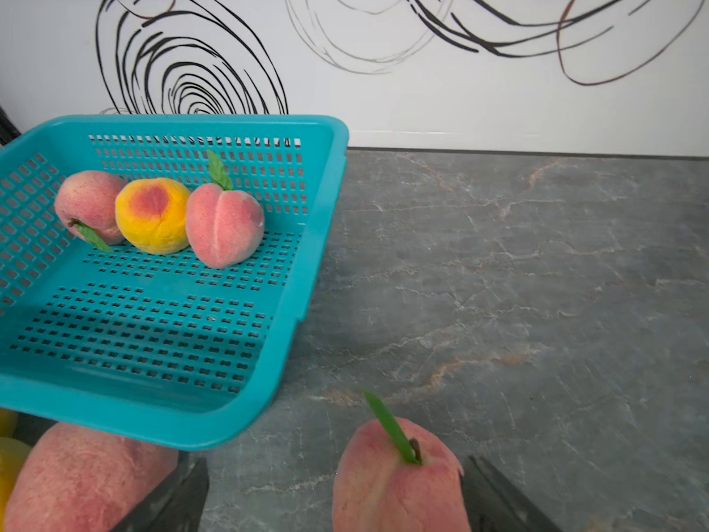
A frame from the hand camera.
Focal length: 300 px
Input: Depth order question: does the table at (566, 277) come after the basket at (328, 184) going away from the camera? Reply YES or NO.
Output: YES
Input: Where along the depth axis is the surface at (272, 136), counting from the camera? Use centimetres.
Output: The surface at (272, 136) sits 29.0 centimeters from the camera.
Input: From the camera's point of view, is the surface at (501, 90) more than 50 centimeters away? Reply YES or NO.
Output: NO
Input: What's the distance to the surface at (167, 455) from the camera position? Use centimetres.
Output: Relative to the camera, the surface at (167, 455) sits at a depth of 17.8 centimeters.
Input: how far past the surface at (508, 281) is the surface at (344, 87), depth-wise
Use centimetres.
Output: How much farther the surface at (344, 87) is than the surface at (508, 281) from the camera: 13.5 centimeters.
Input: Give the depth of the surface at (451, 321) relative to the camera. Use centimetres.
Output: The surface at (451, 321) appears at a camera distance of 26.9 centimeters.
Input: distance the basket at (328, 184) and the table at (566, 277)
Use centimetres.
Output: The actual distance between the basket at (328, 184) and the table at (566, 277) is close to 23.6 centimeters.
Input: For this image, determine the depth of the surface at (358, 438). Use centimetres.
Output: The surface at (358, 438) has a depth from the camera of 16.6 centimeters.
